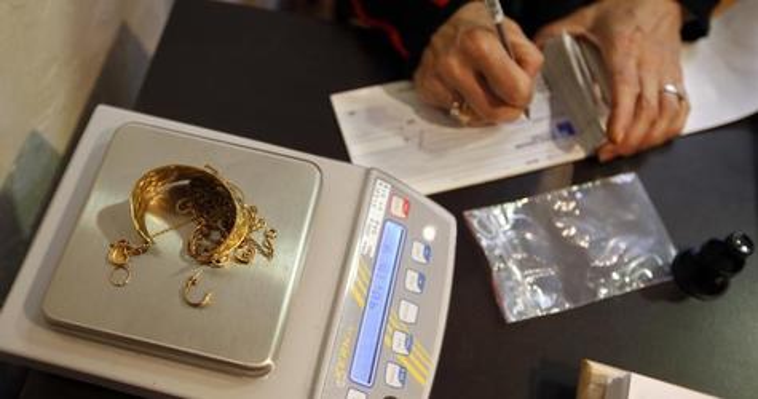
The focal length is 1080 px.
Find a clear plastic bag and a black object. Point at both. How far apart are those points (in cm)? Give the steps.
Clear plastic bag: at (572, 246), depth ≈ 70.6 cm
Black object: at (712, 265), depth ≈ 67.2 cm
Difference in the image plane ≈ 8.2 cm
Depth difference = 70.6 - 67.2 = 3.4 cm
Distance = √(difference in the image plane² + depth difference²) = √(8.2² + 3.4²) = 8.9 cm
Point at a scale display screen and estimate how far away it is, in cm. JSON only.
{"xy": [377, 304], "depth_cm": 59.1}
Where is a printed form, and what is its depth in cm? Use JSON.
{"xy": [447, 142], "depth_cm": 73.8}
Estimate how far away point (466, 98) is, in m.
0.73
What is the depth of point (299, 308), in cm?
57.3
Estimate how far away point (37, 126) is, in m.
0.67
